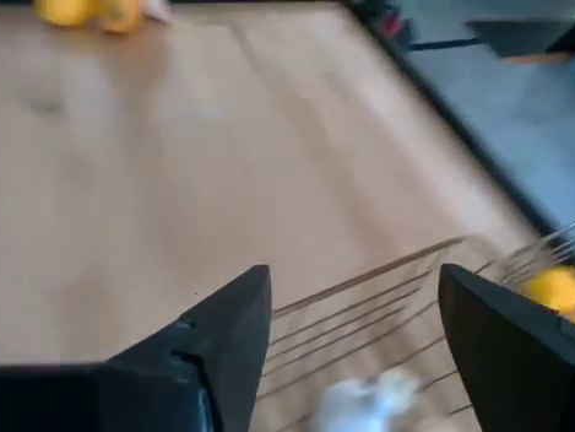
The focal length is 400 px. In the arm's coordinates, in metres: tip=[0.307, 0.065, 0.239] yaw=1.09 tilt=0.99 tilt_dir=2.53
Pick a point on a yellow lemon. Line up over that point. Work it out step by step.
Yellow lemon: pixel (558, 287)
Spot straight below the gripper: (264, 424)
Offset right in the image ≈ 0.293 m
Offset up in the image ≈ 0.131 m
Image right, in the arm's axes = (cos(yaw), sin(yaw)) = (cos(1.09), sin(1.09)) = (0.462, 0.887)
Image up, in the arm's axes = (-sin(yaw), cos(yaw)) = (-0.887, 0.462)
Move = offset right × image right + offset up × image up = 0.293 × (0.462, 0.887) + 0.131 × (-0.887, 0.462) = (0.019, 0.320) m
New position = tip + move = (0.307, 0.065) + (0.019, 0.320) = (0.326, 0.385) m
Length of the move = √(0.019² + 0.320²) = 0.321 m
Already lined up (within 0.02 m)? 0.321 ≥ 0.02, so no
